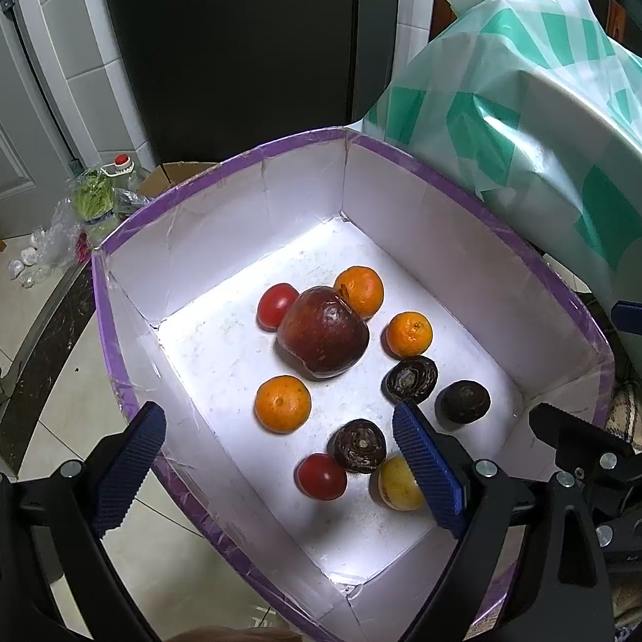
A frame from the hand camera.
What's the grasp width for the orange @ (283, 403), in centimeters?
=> Just about 3.9cm.
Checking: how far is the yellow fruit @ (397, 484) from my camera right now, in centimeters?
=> 16.3cm, roughly.
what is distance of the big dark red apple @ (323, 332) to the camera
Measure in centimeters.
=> Estimated at 19.1cm.
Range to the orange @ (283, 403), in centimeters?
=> The camera is 19.4cm from the orange @ (283, 403).
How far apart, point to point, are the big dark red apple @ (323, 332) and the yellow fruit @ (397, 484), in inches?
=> Somewhere around 4.3in.
